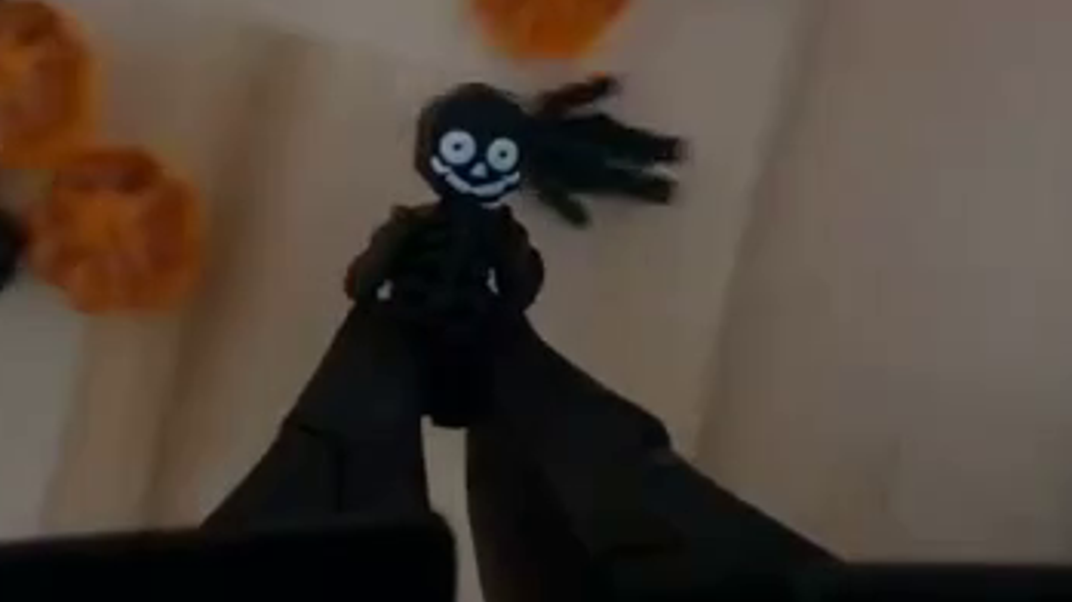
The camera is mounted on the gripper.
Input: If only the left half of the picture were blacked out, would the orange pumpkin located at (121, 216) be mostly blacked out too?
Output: Yes
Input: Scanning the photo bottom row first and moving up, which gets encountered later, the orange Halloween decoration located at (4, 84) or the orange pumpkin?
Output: The orange Halloween decoration
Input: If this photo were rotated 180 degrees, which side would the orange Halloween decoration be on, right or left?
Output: Right
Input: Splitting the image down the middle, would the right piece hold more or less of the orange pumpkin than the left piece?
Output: Less
